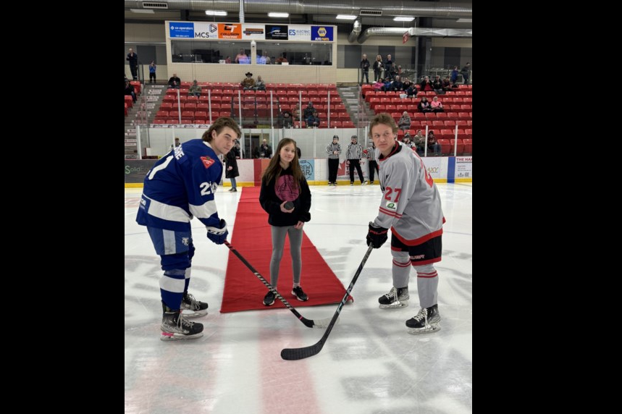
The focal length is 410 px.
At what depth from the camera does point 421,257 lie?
2.59 m

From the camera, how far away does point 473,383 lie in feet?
3.02

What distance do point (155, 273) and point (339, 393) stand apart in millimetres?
2417

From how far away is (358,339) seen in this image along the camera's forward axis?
2.53 metres

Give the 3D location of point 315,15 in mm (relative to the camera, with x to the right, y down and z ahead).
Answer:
(202, -9242, 19935)

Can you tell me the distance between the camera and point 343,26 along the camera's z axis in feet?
67.7

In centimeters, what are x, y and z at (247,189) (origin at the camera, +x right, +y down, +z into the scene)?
(-156, -43, 997)

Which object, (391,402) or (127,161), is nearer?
(391,402)

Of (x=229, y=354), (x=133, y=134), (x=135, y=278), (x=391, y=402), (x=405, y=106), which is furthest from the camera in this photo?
(x=405, y=106)

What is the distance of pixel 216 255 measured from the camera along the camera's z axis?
14.3 ft

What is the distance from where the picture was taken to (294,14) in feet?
60.4

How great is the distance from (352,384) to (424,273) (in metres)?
0.93

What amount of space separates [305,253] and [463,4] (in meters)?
18.2

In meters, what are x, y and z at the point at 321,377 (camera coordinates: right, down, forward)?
(0.05, 0.87, 2.06)

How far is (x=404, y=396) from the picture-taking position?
1.91 meters

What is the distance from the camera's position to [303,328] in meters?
2.69

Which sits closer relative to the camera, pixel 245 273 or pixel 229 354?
pixel 229 354

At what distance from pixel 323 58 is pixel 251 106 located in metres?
6.73

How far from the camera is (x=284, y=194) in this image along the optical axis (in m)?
3.05

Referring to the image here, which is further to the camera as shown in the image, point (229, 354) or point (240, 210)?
point (240, 210)

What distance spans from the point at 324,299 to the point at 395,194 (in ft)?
3.66

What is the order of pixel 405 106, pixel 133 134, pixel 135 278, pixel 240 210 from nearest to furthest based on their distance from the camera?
pixel 135 278
pixel 240 210
pixel 133 134
pixel 405 106

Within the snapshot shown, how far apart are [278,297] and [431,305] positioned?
3.50 ft
